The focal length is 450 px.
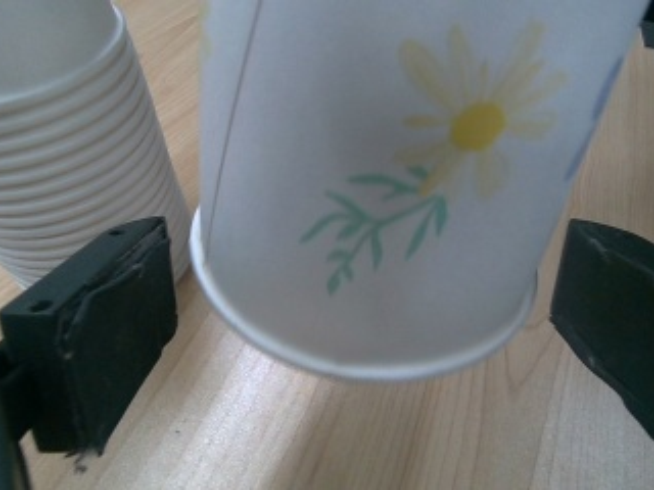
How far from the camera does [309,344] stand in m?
0.09

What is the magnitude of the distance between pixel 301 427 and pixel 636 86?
0.33m

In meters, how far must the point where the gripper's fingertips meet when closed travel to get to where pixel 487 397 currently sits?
0.09

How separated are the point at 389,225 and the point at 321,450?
110mm

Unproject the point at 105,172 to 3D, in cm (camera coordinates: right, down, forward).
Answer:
(-6.8, -2.2, 13.7)

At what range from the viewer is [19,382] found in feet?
0.21

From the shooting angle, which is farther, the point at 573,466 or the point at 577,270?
the point at 573,466

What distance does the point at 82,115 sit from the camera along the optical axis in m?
0.12

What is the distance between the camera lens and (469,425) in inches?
6.19

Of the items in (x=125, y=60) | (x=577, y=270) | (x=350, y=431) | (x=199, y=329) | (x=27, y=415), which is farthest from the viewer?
(x=199, y=329)

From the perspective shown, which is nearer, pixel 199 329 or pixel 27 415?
pixel 27 415

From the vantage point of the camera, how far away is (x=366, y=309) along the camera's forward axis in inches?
3.16

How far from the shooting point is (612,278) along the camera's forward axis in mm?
79

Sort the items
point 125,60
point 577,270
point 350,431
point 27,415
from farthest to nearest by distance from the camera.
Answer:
point 350,431 → point 125,60 → point 577,270 → point 27,415

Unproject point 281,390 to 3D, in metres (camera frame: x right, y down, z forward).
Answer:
(-0.017, 0.054, 0.164)

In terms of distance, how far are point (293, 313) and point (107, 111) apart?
90 millimetres

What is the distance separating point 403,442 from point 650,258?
4.17 inches

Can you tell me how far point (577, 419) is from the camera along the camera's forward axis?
15.9 centimetres

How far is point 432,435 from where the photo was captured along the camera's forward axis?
0.15 metres

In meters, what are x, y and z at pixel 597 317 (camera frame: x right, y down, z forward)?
(0.052, 0.014, 0.083)

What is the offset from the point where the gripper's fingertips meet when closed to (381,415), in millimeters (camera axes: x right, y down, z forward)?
(7, 60, 48)

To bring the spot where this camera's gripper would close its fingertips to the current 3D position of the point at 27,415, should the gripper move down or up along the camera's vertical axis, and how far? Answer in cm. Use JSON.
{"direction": "down", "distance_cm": 2.3}

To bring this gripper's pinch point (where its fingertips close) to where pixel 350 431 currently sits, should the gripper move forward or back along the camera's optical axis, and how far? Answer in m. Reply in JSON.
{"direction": "forward", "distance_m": 0.044}

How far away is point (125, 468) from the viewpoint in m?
0.15

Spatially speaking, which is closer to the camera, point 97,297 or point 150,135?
point 97,297

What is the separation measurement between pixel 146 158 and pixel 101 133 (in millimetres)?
21

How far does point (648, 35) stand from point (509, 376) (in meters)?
0.34
